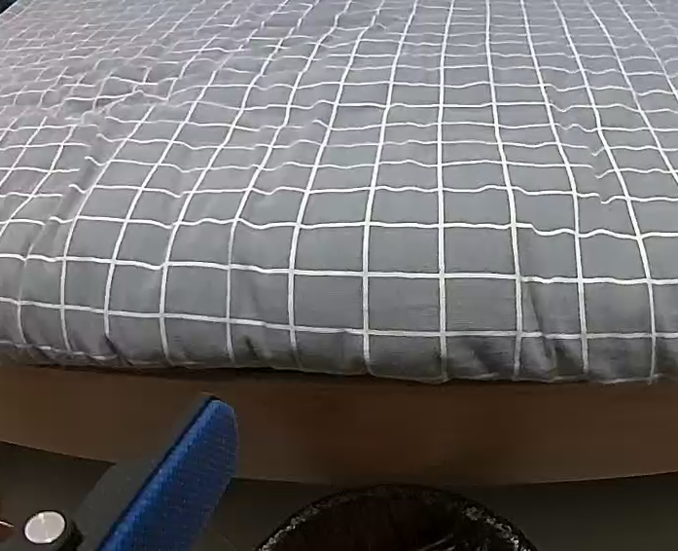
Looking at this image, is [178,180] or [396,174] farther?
[178,180]

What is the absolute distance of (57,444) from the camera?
61.1 centimetres

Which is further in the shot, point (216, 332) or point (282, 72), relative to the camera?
point (282, 72)

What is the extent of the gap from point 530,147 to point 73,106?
0.50 m

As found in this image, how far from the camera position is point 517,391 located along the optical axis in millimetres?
419

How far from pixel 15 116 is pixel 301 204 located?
1.403 feet

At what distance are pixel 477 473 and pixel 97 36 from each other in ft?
2.59

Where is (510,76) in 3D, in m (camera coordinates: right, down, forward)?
(0.165, -0.198, 0.555)

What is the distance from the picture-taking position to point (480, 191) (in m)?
0.41

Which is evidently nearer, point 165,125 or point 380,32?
point 165,125

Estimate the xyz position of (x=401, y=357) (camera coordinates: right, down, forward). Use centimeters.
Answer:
(3.9, 5.2, 38.0)

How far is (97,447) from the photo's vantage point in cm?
59.2

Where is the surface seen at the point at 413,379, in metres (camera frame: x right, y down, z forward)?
(0.048, 0.069, 0.394)

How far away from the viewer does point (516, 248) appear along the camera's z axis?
0.38 meters

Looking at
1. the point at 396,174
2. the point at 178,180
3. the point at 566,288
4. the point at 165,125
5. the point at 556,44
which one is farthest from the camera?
the point at 556,44

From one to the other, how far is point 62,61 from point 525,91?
61.9 cm

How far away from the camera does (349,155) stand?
47.6 cm

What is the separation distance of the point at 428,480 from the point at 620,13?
0.65 meters

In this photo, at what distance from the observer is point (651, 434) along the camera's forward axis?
1.475 feet

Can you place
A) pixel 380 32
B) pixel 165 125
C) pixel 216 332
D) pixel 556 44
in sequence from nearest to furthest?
pixel 216 332 < pixel 165 125 < pixel 556 44 < pixel 380 32

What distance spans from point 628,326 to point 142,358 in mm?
336

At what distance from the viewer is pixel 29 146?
0.55m

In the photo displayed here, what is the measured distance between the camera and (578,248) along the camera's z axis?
1.225ft
